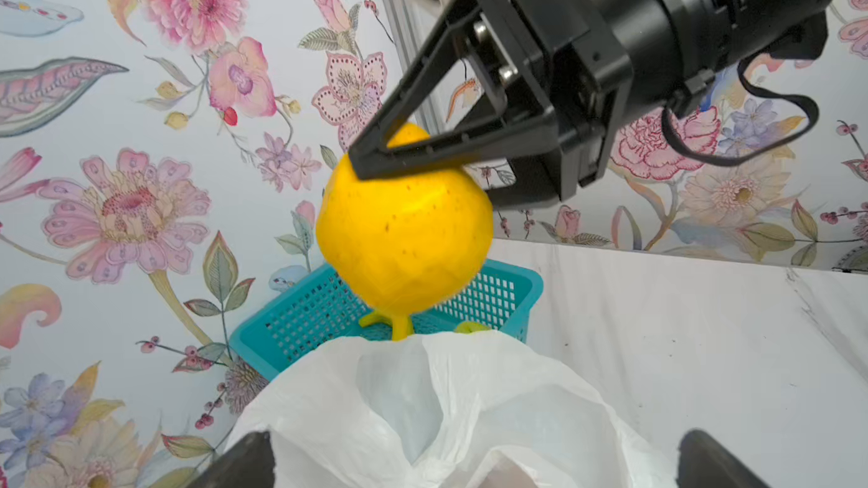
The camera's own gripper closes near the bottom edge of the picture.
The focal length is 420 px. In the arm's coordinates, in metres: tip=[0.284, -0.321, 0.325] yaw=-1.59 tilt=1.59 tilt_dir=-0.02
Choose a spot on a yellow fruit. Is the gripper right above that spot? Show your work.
Yellow fruit: at (405, 233)
Where the gripper would land: below the image
Gap right in the image ~ -0.021 m
Gap up in the image ~ 0.078 m
Image right, in the arm's axes = (cos(yaw), sin(yaw)) = (cos(-1.59), sin(-1.59)) = (-0.019, -1.000)
Image up, in the arm's axes = (-sin(yaw), cos(yaw)) = (1.000, -0.019)
Move = gap right * image right + gap up * image up = -0.021 * (-0.019, -1.000) + 0.078 * (1.000, -0.019) = (0.078, 0.020) m
Target = tip + move = (0.284, -0.321) + (0.078, 0.020) = (0.362, -0.301) m
Length of the move = sqrt(0.078**2 + 0.020**2) = 0.081 m
Lined up (within 0.02 m)? 0.081 >= 0.02, so no
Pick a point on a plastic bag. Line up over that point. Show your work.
Plastic bag: at (471, 458)
Where the gripper would land: below the image
Gap right in the image ~ -0.040 m
Gap up in the image ~ 0.120 m
Image right, in the arm's axes = (cos(yaw), sin(yaw)) = (cos(-1.59), sin(-1.59)) = (-0.019, -1.000)
Image up, in the arm's axes = (-sin(yaw), cos(yaw)) = (1.000, -0.019)
Move = gap right * image right + gap up * image up = -0.040 * (-0.019, -1.000) + 0.120 * (1.000, -0.019) = (0.121, 0.038) m
Target = tip + move = (0.284, -0.321) + (0.121, 0.038) = (0.405, -0.283) m
Length of the move = sqrt(0.121**2 + 0.038**2) = 0.127 m
Lined up to begin with (within 0.02 m)? 0.127 >= 0.02, so no
